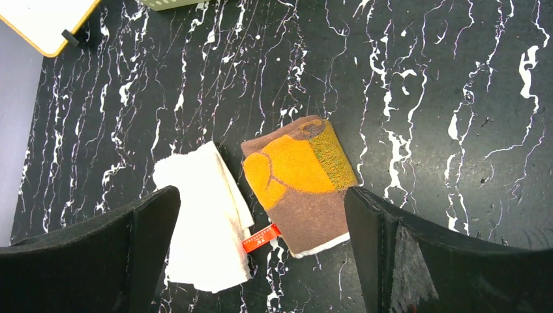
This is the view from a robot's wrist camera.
The towel seen at (x=208, y=257) within 16 inches of the fingers' ends?

yes

How far in front of the end effector tip, along its axis, is the tag seen at (x=269, y=233)? Give it in inches. A rough figure will do. Number only.

3

